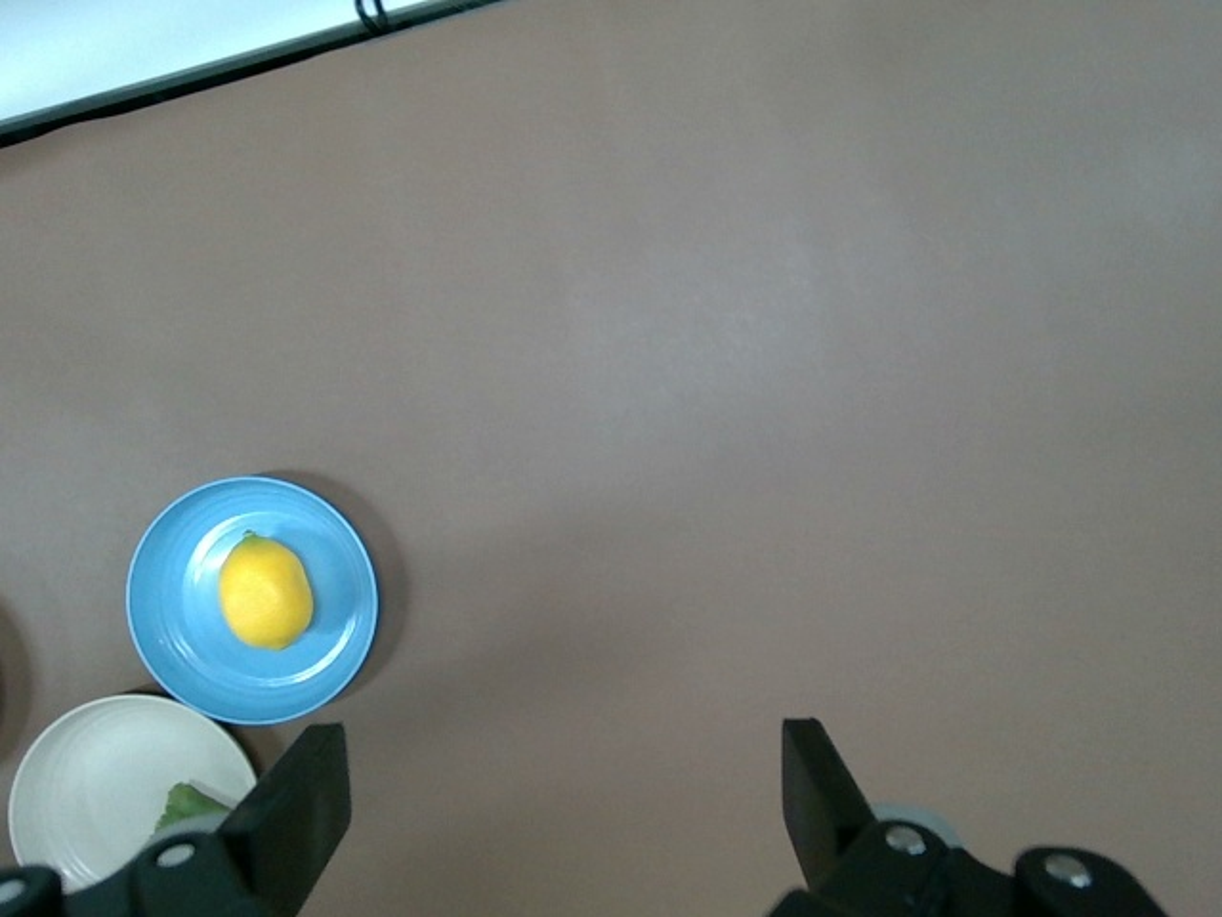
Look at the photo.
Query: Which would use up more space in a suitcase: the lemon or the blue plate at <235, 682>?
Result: The blue plate
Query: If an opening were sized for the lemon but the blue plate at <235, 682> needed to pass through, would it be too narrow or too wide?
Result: Too narrow
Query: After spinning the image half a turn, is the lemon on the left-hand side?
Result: No
